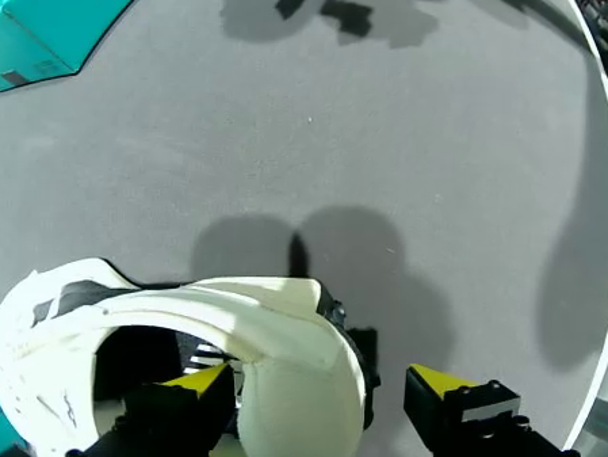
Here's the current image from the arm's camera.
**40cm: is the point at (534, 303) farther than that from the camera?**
No.

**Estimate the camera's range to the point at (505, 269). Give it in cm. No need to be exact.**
Close to 17cm.

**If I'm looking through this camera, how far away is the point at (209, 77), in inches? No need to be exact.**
7in, roughly.

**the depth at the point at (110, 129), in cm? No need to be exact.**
19cm.

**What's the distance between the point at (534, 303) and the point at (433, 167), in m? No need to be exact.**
~0.13m

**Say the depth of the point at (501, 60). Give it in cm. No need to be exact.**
The depth is 19cm.

